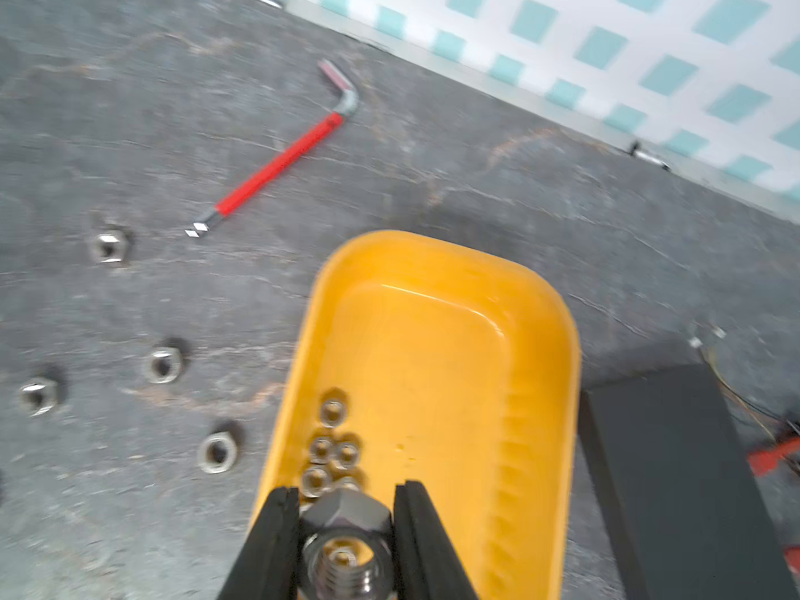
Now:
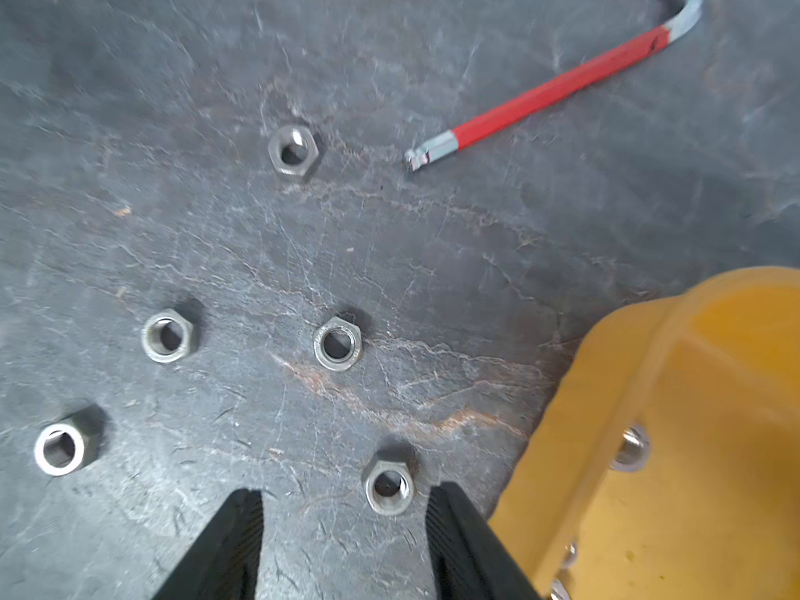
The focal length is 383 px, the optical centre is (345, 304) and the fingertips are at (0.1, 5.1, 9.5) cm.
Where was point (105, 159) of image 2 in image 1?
out of view
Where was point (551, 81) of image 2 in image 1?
[273, 160]
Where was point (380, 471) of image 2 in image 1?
[208, 444]
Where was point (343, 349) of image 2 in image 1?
[166, 367]
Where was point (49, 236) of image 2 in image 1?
out of view
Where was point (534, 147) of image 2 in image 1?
[277, 201]
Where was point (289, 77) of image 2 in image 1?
[103, 201]
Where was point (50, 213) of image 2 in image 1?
out of view
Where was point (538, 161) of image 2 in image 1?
[282, 208]
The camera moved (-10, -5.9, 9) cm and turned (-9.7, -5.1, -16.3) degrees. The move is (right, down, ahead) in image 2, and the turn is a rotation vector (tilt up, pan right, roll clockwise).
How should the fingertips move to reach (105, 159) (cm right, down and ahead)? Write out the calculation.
Same point in image 1: out of view, so can't triangulate
Depth by eye: about 20.4 cm
Right of the camera: about -12.8 cm
Down from the camera: about -7.2 cm
Offset = (right, down, depth) - fingertips = (-12.8, -7.2, 20.4) - (0.1, 5.1, 9.5) = (-12.9, -12.3, 10.9) cm
Between the fingers? no
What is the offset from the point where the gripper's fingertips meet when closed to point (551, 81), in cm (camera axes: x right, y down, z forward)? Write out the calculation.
Same point in image 1: (273, 160)
Lens distortion: small
Corrected for the turn = (273, 160) rotated by (9.7, 5.1, 16.3) degrees = (359, 71)
Shift in x = 359 - 551 = -192 px
Pixels from centre = 359 - 345 = 14 px
Depth = (focal length * move right - pixels from centre * move ahead) / shift = (383 * (-10) - 14 * 9) / (-192) = (-3830 - 126) / (-192) = -3956 / (-192) = 20.6 cm
Right of the camera: about 11.1 cm
Down from the camera: about -11.2 cm
Offset = (right, down, depth) - fingertips = (11.1, -11.2, 20.6) - (0.1, 5.1, 9.5) = (11.0, -16.3, 11.1) cm
Between the fingers? no
